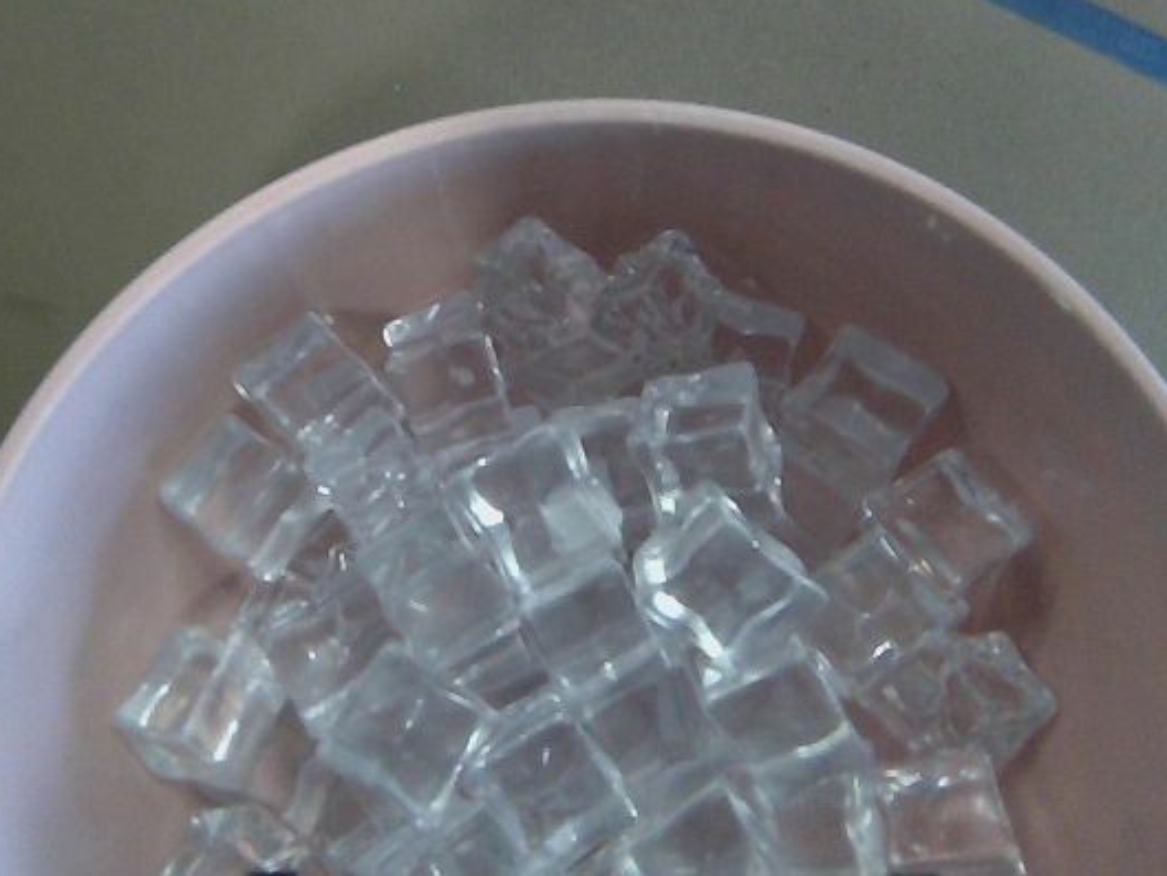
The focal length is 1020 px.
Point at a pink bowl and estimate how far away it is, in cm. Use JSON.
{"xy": [69, 577], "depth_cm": 17.7}
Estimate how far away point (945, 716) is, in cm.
19.3
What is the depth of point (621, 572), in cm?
18.7
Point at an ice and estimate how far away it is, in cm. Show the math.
Position in the image: (947, 821)
Opposite edges: (886, 824), (1004, 810)
Size in the image = √((1004 - 886)² + (824 - 810)²) = 119 px
Physical size ≈ 2.1 cm
Distance from the camera = focal length · physical size / size in the image = 1020 · 2.1 / 119 = 18.0 cm
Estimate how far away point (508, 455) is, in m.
0.19
